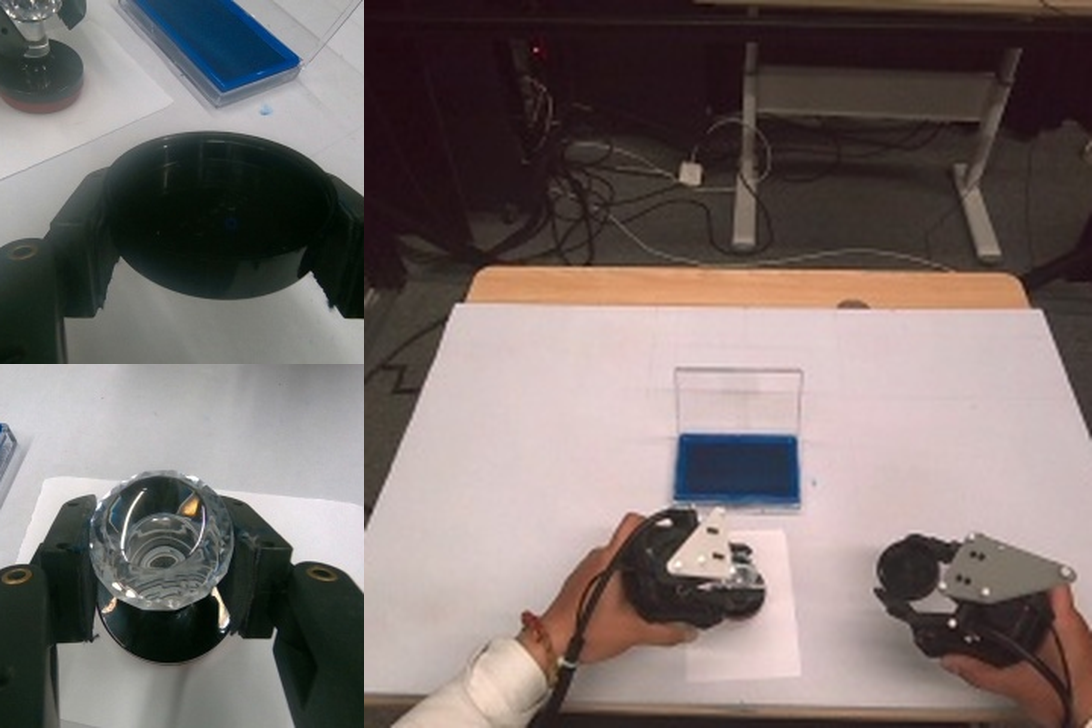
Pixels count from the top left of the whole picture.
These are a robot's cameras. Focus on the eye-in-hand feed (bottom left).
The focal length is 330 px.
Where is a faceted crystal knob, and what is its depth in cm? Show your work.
Pixel: (161, 539)
Edges: (161, 472), (161, 610)
Size in pixels = 610 − 472 = 138 px
Real size ≈ 4.1 cm
Distance from the camera = focal length × real size ÷ size in pixels = 330 × 4.1 ÷ 138 = 9.8 cm
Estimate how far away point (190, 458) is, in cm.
15.8
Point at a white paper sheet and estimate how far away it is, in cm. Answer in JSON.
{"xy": [300, 530], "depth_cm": 13.9}
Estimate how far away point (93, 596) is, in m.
0.093
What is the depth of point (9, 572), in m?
0.079
